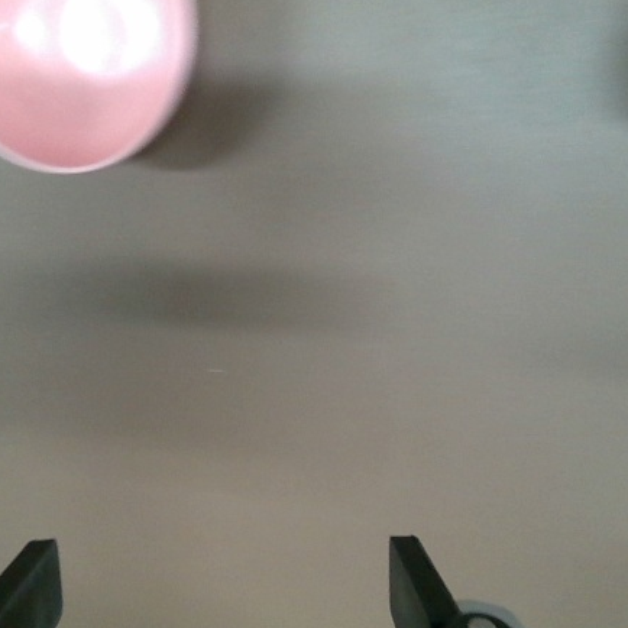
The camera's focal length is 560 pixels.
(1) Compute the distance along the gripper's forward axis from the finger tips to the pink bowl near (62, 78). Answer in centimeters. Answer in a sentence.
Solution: In the pointing direction, the distance still to close between the jaws and the pink bowl near (62, 78) is 17.0 cm.
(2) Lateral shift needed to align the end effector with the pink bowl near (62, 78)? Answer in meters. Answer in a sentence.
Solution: Laterally, the pink bowl near (62, 78) lies away from the gripper tips by 0.100 m to the left.
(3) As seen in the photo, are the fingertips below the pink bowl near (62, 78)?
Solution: Yes.
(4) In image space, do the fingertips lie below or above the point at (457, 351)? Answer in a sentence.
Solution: In the frame, the fingertips are below the point at (457, 351).
